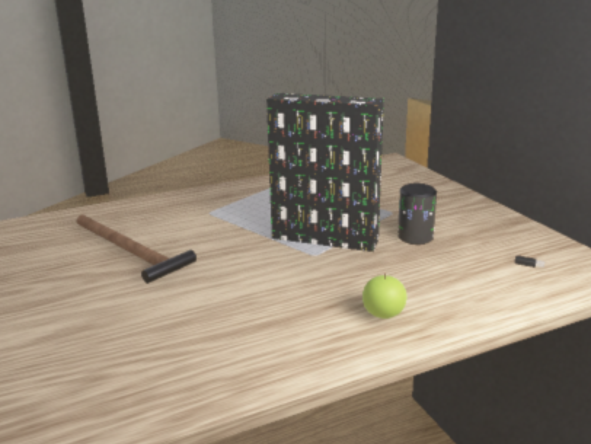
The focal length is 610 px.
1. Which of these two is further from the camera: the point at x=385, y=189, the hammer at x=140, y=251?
the point at x=385, y=189
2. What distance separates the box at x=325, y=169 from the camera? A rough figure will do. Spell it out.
one hundred nineteen centimetres
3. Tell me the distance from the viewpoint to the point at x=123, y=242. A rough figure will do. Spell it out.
one hundred twenty-five centimetres
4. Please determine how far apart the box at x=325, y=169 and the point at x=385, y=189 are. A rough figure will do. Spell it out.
thirty-nine centimetres
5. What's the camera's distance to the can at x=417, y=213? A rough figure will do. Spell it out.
one hundred twenty-three centimetres
